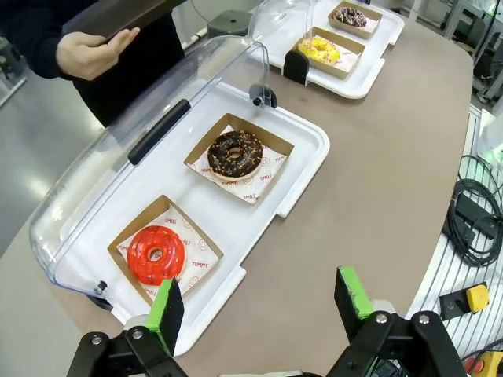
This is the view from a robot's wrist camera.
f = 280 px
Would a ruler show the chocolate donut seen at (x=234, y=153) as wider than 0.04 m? yes
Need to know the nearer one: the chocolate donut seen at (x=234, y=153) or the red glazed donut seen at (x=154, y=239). the red glazed donut
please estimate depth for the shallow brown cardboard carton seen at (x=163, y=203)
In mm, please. 445 mm
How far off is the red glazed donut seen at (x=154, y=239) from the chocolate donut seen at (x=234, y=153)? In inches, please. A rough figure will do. 8 in
